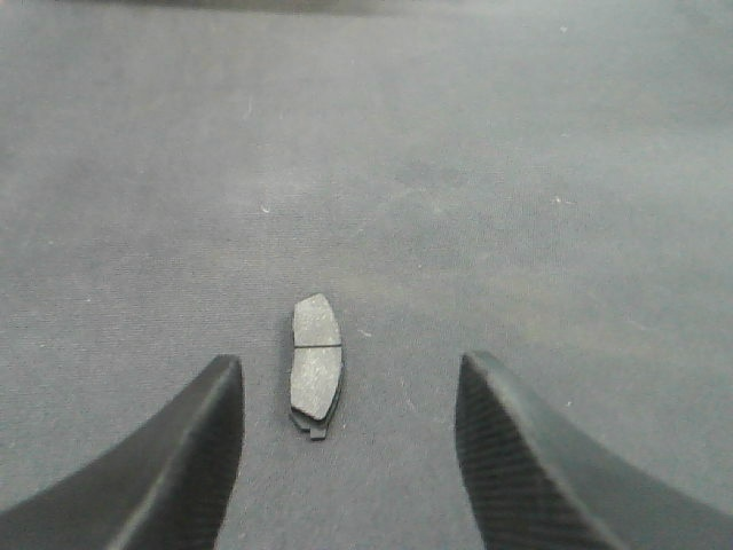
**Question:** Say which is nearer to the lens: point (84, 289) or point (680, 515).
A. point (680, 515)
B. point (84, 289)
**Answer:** A

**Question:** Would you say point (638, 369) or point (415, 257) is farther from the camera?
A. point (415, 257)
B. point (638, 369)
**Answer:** A

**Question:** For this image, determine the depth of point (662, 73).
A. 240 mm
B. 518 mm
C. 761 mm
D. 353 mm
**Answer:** C

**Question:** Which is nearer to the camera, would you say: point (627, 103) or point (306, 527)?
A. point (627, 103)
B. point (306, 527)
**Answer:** B

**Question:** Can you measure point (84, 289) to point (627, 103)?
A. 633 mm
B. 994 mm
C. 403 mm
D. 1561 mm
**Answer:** A

